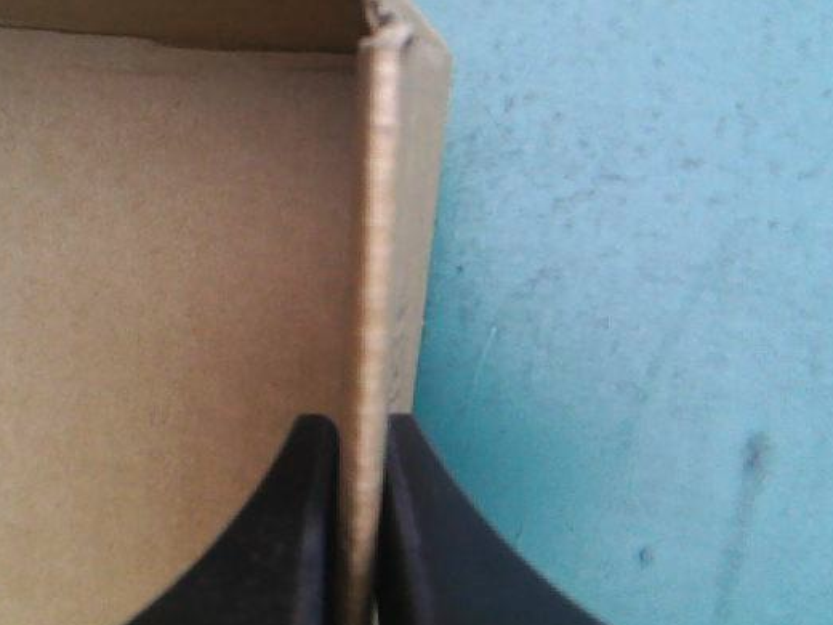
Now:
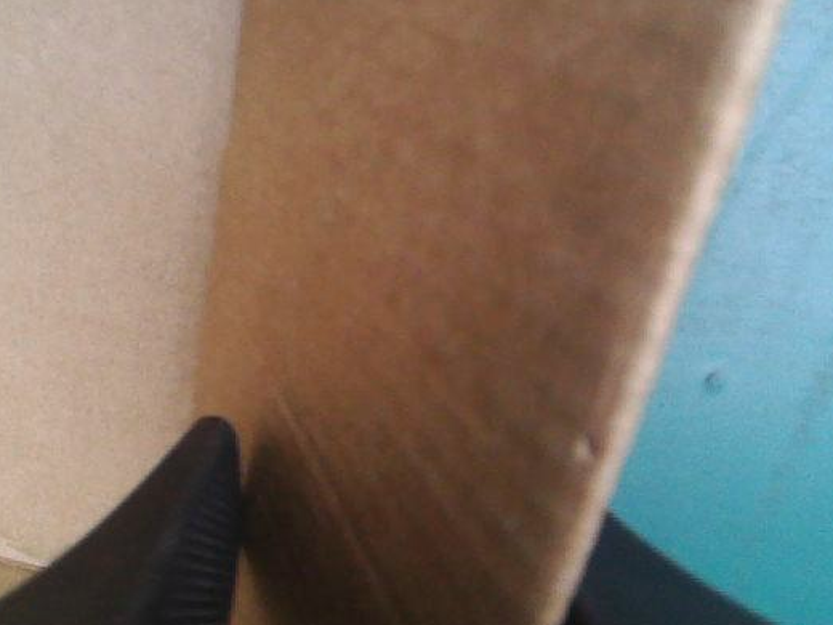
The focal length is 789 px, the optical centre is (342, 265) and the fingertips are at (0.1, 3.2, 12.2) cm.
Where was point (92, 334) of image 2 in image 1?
[110, 475]
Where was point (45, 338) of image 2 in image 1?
[72, 484]
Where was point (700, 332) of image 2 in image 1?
[631, 512]
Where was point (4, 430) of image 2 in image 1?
[38, 571]
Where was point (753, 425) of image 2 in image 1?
[682, 596]
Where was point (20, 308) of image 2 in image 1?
[51, 458]
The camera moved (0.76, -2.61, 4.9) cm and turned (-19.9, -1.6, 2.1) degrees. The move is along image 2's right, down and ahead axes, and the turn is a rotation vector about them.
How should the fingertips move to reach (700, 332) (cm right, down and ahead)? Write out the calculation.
Same point in image 1: (631, 512)
Lens distortion: small
Without the rotation = (631, 512) rotated by (19.9, 1.6, -2.1) degrees = (647, 221)
Disparity in y = 221 − 332 = -111 px
Pixels from centre = 221 − 265 = -44 px
Depth = (focal length × move down − pixels from centre × move ahead) ÷ disparity = (789 × (-2.61) − (-44) × 4.9) ÷ (-111) = (-2059.29 − (-215.6)) ÷ (-111) = -1843.69 ÷ (-111) = 16.6 cm
Right of the camera = (x − centre x) × depth ÷ focal length = (700 − 342) × 16.6 ÷ 789 = 7.5 cm
Down from the camera = (y − centre y) × depth ÷ focal length = (332 − 265) × 16.6 ÷ 789 = 1.4 cm
Offset = (right, down, depth) − fingertips = (7.5, 1.4, 16.6) − (0.1, 3.2, 12.2) = (7.4, -1.8, 4.4) cm
Would closing now pinch that exact spot? no
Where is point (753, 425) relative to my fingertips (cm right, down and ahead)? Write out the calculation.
Same point in image 1: (682, 596)
Lens distortion: small
Without the rotation = (682, 596) rotated by (19.9, 1.6, -2.1) degrees = (688, 295)
Disparity in y = 295 − 425 = -130 px
Pixels from centre = 295 − 265 = 30 px
Depth = (focal length × move down − pixels from centre × move ahead) ÷ disparity = (789 × (-2.61) − 30 × 4.9) ÷ (-130) = (-2059.29 − 147) ÷ (-130) = -2206.29 ÷ (-130) = 17.0 cm
Right of the camera ≈ 8.7 cm
Down from the camera ≈ 3.4 cm
Offset = (right, down, depth) − fingertips = (8.7, 3.4, 17.0) − (0.1, 3.2, 12.2) = (8.6, 0.2, 4.8) cm
Would closing now pinch that exact spot? no
